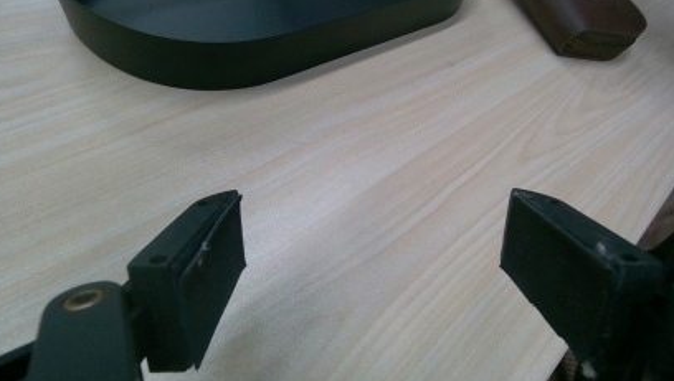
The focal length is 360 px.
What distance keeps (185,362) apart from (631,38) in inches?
13.95

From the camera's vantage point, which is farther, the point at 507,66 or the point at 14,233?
the point at 507,66

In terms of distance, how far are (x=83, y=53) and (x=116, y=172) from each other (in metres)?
0.077

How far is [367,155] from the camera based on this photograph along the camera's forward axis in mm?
184

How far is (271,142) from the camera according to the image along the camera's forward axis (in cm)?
17.6

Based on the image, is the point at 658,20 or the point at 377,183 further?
the point at 658,20

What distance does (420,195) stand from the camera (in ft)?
0.583

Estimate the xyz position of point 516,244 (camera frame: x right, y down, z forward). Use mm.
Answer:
(45, 14, 90)

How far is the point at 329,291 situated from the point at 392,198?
55 millimetres

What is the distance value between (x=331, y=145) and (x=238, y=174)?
0.048m

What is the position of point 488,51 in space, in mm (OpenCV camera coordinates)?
(110, -101, 258)

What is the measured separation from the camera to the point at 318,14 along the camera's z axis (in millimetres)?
238

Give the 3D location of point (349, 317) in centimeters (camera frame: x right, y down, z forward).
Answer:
(0.5, 5.0, 14.0)

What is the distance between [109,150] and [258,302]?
0.309ft

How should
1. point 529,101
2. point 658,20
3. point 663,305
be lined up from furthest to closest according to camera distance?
point 658,20 > point 529,101 > point 663,305

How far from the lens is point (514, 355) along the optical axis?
145mm

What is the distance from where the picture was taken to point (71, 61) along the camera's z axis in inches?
6.94

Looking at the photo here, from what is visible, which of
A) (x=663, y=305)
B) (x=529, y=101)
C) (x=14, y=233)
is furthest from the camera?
(x=529, y=101)

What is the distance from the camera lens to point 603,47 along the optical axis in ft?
0.887

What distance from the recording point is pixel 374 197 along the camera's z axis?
17.2 centimetres

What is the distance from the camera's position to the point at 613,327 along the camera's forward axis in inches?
2.51

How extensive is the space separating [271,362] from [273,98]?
128 mm

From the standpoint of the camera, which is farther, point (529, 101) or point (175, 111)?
point (529, 101)
